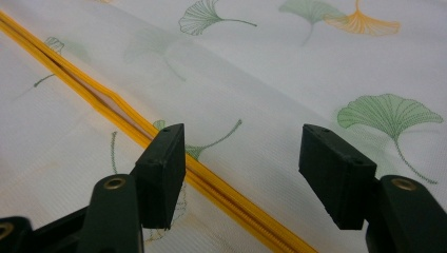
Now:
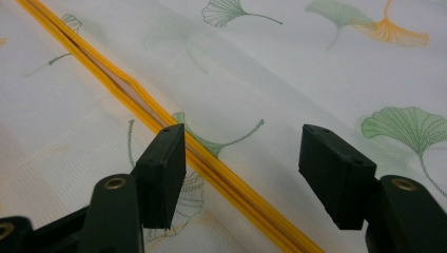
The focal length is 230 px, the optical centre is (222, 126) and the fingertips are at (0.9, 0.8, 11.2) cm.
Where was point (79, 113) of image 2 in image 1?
[64, 130]
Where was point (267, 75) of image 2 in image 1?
[243, 76]
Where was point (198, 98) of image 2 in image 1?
[178, 105]
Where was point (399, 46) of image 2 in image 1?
[371, 36]
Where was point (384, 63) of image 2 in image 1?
[357, 54]
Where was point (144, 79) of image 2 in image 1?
[125, 92]
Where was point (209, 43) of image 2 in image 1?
[186, 52]
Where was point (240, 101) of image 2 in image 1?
[219, 104]
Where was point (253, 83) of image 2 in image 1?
[230, 86]
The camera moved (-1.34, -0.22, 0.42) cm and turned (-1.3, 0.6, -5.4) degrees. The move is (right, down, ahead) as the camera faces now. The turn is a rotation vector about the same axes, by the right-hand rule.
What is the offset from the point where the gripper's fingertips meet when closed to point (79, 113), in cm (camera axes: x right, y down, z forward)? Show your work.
In image 1: (64, 130)
Lens distortion: small
Corrected for the turn = (64, 130) rotated by (1.3, -0.6, 5.4) degrees = (61, 110)
Disparity in x = 61 − 79 = -18 px
Pixels from centre = 61 − 222 = -161 px
Depth = (focal length × move right − pixels from centre × move ahead) / disparity = (230 × (-1.34) − (-161) × 0.42) / (-18) = (-308.2 − (-67.62)) / (-18) = -240.58 / (-18) = 13.4 cm
Right of the camera = (x − centre x) × depth / focal length = (79 − 222) × 13.4 / 230 = -8.3 cm
Down from the camera = (y − centre y) × depth / focal length = (113 − 126) × 13.4 / 230 = -0.8 cm
From the fingertips = (right, down, depth) − fingertips = (-8.3, -0.8, 13.4) − (0.9, 0.8, 11.2) = (-9.2, -1.6, 2.2) cm
Would closing now pinch that exact spot? no
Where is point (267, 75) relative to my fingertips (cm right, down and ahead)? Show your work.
In image 1: (243, 76)
Lens distortion: small
Corrected for the turn = (243, 76) rotated by (1.3, -0.6, 5.4) degrees = (246, 73)
Disparity in x = 246 − 267 = -21 px
Pixels from centre = 246 − 222 = 24 px
Depth = (focal length × move right − pixels from centre × move ahead) / disparity = (230 × (-1.34) − 24 × 0.42) / (-21) = (-308.2 − 10.08) / (-21) = -318.28 / (-21) = 15.2 cm
Right of the camera = (x − centre x) × depth / focal length = (267 − 222) × 15.2 / 230 = 3.0 cm
Down from the camera = (y − centre y) × depth / focal length = (75 − 126) × 15.2 / 230 = -3.4 cm
From the fingertips = (right, down, depth) − fingertips = (3.0, -3.4, 15.2) − (0.9, 0.8, 11.2) = (2.1, -4.2, 4.0) cm
Would closing now pinch that exact spot? no
